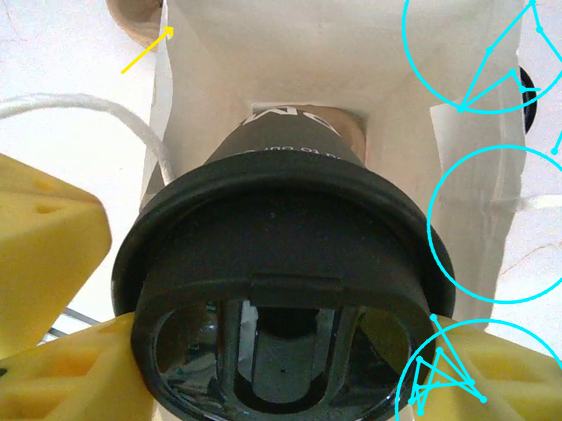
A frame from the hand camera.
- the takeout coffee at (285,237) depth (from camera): 6.6 centimetres
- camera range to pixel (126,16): 28.5 centimetres
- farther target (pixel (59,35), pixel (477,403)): pixel (59,35)
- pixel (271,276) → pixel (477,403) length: 4.4 centimetres
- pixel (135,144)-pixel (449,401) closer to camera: pixel (449,401)
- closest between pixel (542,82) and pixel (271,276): pixel (271,276)
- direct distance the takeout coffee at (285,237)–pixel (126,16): 30.4 centimetres
